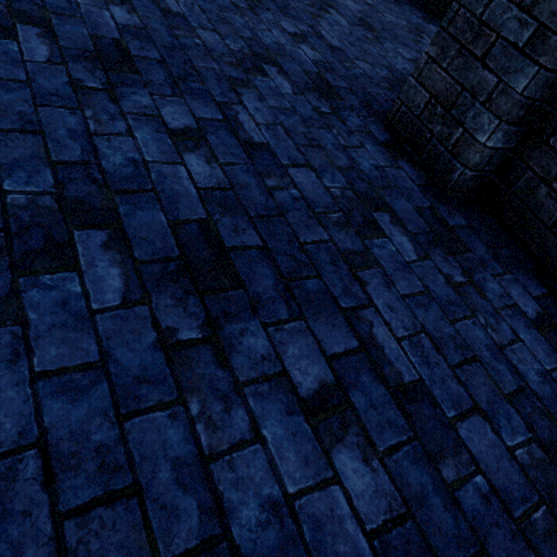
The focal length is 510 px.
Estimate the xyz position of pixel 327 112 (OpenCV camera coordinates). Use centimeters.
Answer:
(34, -114, 335)

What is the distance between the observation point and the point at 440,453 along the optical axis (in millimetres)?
1903

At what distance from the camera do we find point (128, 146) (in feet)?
7.73

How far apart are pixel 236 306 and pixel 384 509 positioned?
83 centimetres

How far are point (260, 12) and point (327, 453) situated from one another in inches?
147

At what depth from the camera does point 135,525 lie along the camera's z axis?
1437 mm

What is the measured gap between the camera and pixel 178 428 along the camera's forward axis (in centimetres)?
163

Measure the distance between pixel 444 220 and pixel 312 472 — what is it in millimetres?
1838

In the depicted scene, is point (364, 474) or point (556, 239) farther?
point (556, 239)

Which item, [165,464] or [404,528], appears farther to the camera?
[404,528]

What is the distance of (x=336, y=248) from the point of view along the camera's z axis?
244cm

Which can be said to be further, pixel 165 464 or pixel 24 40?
pixel 24 40

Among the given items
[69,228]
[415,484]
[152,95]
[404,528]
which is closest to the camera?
[404,528]

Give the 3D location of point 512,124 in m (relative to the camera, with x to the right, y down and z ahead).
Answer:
(1.41, -0.92, 2.84)

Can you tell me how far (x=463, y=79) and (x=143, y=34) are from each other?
2032mm

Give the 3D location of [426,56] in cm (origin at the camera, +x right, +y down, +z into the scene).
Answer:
(100, -149, 317)

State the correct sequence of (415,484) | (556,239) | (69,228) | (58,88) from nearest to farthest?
1. (415,484)
2. (69,228)
3. (58,88)
4. (556,239)

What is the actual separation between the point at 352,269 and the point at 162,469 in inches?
47.2

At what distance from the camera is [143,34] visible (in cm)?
310

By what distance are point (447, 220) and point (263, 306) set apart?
152cm

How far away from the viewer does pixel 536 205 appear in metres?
3.00

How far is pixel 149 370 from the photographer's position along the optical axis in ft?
5.61

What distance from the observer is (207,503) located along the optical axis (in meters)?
1.53
